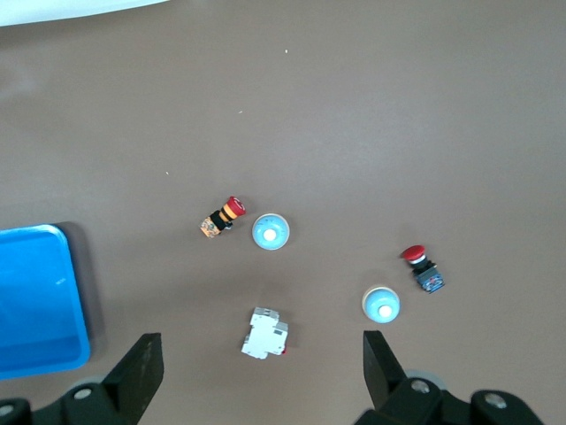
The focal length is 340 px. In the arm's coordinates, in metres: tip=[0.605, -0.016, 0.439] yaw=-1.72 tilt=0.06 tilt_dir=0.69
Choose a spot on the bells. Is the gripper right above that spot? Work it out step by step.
Bells: at (271, 233)
Going straight down, the gripper lands at: (288, 231)
Gap right in the picture ≈ -0.028 m
Gap up in the picture ≈ -0.001 m
Picture right, in the arm's axes = (cos(yaw), sin(yaw)) = (cos(-1.72), sin(-1.72)) = (-0.149, -0.989)
Picture up, in the arm's axes = (-sin(yaw), cos(yaw)) = (0.989, -0.149)
Move = gap right · picture right + gap up · picture up = -0.028 · (-0.149, -0.989) + (-0.001) · (0.989, -0.149) = (0.003, 0.028) m
New position = tip + move = (0.605, -0.016) + (0.003, 0.028) = (0.608, 0.012) m
Length of the move = √(0.003² + 0.028²) = 0.028 m
Lined up (within 0.02 m)? 0.028 ≥ 0.02, so no
